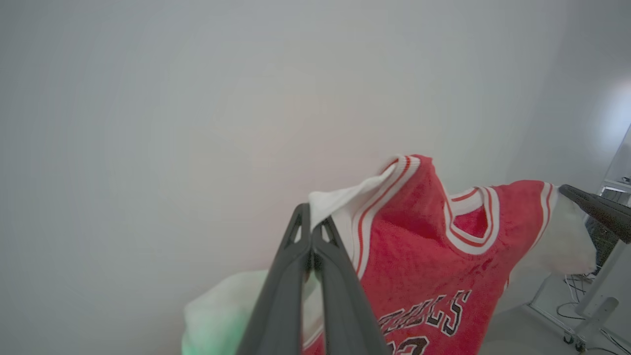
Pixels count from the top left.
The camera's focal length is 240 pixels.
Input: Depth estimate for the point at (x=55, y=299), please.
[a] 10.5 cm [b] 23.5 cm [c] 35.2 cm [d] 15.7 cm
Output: b
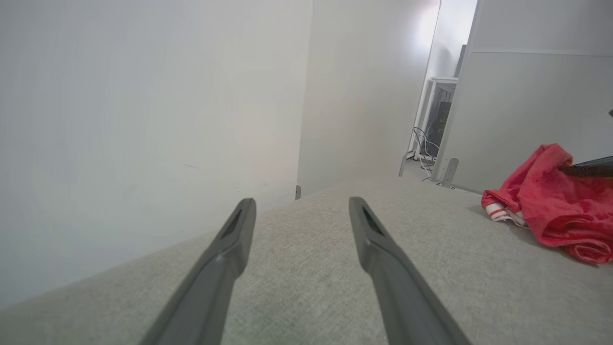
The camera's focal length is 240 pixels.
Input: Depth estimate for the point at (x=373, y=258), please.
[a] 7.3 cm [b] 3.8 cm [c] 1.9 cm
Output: a
